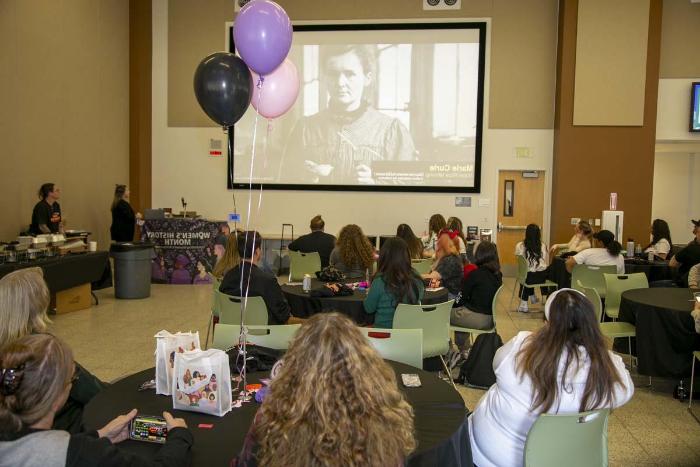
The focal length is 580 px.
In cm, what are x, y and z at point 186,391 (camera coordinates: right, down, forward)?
(-60, 58, 212)

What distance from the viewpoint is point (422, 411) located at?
219 centimetres

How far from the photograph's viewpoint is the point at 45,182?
28.8 feet

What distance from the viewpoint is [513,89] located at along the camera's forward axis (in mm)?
10469

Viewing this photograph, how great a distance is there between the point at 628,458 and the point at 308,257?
13.4ft

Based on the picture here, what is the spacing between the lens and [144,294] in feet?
26.5

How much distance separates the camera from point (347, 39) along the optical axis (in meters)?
10.8

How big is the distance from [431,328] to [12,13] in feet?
24.6

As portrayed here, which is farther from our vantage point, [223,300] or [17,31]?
[17,31]

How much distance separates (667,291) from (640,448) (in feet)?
6.55

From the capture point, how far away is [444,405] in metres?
2.24

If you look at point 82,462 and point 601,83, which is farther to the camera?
point 601,83

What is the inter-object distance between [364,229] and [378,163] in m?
1.26

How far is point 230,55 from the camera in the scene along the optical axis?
11.6 ft

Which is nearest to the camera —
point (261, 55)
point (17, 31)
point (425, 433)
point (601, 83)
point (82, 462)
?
point (82, 462)

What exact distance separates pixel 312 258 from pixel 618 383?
15.6 ft

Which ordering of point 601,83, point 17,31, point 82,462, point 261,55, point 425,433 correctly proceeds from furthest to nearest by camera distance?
point 601,83
point 17,31
point 261,55
point 425,433
point 82,462

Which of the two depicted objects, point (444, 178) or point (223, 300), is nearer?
point (223, 300)

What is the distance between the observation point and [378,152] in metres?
10.8

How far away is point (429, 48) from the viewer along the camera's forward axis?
1059 cm

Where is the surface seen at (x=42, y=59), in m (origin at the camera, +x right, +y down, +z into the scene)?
(-4.61, -2.61, 8.66)

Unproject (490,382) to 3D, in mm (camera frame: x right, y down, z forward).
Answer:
(1071, 1133, 4402)

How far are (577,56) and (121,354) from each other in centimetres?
866
